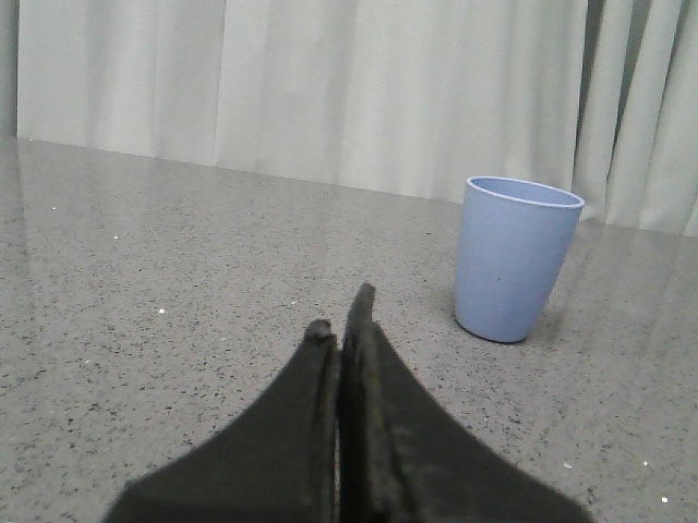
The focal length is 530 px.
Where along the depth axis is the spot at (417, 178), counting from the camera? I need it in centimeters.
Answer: 78.2
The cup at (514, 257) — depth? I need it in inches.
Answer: 13.7
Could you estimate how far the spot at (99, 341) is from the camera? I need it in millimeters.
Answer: 309
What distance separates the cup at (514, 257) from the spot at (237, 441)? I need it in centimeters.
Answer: 30.3
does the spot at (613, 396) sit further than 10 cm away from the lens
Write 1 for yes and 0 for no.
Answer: 1
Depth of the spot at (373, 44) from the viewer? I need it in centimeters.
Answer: 72.2
